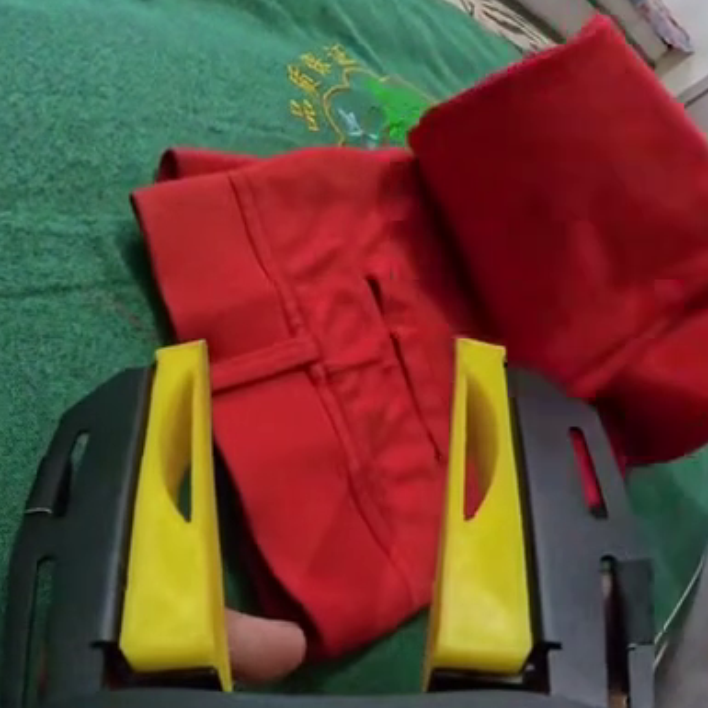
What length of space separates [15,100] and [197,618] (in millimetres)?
236

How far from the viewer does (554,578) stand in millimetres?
72

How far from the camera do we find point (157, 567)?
0.235 feet

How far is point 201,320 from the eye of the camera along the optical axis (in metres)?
0.189

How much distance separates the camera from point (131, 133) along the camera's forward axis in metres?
0.223

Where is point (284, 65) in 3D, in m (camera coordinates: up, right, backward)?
(0.206, -0.049, -0.335)

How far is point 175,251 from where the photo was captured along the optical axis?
0.192 meters

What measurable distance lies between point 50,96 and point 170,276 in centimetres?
11.8

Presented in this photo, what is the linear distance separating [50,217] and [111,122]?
67mm

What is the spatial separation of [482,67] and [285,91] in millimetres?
373

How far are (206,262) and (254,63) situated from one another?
0.652 ft

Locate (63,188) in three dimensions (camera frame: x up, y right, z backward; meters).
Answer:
(0.069, -0.121, -0.190)

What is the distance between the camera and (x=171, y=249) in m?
0.191

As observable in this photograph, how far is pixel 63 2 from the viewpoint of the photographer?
23.5cm

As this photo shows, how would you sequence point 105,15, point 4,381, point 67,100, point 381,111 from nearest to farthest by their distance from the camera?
point 4,381
point 67,100
point 105,15
point 381,111

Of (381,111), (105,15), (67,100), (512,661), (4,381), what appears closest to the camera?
(512,661)

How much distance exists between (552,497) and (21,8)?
1.098 feet

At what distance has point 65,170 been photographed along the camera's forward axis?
0.194m

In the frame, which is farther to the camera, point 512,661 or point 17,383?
point 17,383

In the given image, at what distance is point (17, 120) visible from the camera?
0.612 feet

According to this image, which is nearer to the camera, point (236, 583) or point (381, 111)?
point (236, 583)

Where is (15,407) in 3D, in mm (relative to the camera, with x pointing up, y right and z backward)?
(-18, -112, -150)

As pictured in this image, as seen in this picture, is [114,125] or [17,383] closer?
[17,383]
